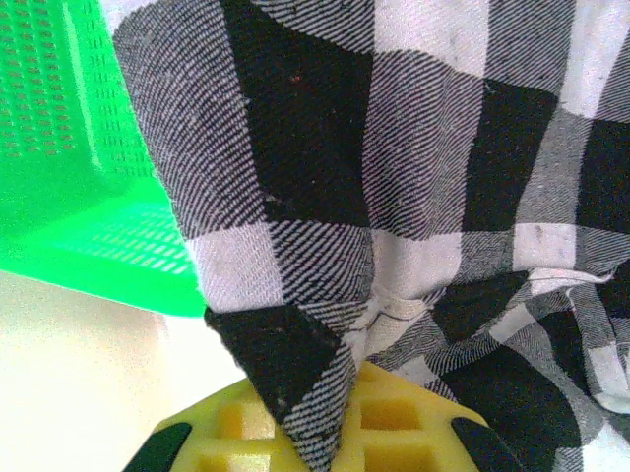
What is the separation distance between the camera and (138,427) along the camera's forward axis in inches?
15.04

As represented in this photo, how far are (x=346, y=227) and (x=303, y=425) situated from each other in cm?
3.1

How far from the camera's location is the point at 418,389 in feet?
0.240

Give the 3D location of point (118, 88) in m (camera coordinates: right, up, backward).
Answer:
(-0.143, 0.107, -0.278)

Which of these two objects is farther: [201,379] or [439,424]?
[201,379]

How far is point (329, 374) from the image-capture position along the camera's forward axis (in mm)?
60

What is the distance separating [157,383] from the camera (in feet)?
1.237

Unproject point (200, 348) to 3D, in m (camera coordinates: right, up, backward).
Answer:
(-0.098, -0.096, -0.329)

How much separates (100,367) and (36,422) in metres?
0.059

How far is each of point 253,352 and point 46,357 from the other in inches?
13.02

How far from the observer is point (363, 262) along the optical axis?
0.218ft

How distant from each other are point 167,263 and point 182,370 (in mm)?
178

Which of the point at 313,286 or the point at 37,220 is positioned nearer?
the point at 313,286

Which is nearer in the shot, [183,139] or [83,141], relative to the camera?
[183,139]

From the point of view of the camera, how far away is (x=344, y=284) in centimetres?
6.3

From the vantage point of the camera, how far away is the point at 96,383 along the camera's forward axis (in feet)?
1.125

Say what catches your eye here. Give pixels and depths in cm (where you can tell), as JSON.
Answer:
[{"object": "green plastic basket", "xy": [69, 147], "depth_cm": 29.1}, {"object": "checked cloth", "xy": [394, 167]}]

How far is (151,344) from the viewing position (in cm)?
36.4
